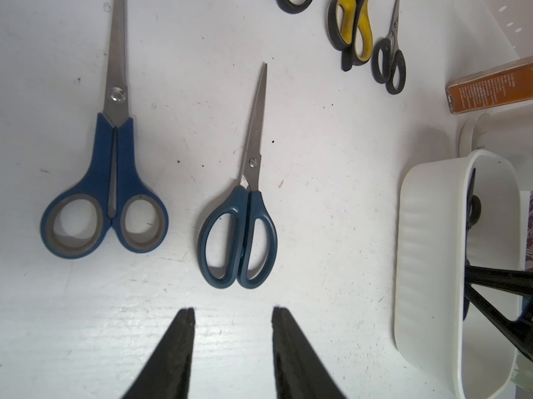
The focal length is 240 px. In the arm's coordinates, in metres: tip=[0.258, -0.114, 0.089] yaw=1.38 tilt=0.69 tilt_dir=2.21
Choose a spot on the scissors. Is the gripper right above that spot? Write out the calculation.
Scissors: pixel (115, 124)
Where the gripper would land: (179, 263)
Error right in the picture ~ -0.040 m
Error up in the picture ~ 0.086 m
Picture right, in the arm's axes = (cos(yaw), sin(yaw)) = (cos(1.38), sin(1.38)) = (0.190, 0.982)
Picture up, in the arm's axes = (-sin(yaw), cos(yaw)) = (-0.982, 0.190)
Move = error right * picture right + error up * picture up = -0.040 * (0.190, 0.982) + 0.086 * (-0.982, 0.190) = (-0.092, -0.023) m
Goal = tip + move = (0.258, -0.114) + (-0.092, -0.023) = (0.166, -0.137) m
Distance to move = sqrt((-0.092)**2 + (-0.023)**2) = 0.095 m
Lined up (within 0.02 m)? 0.095 >= 0.02, so no
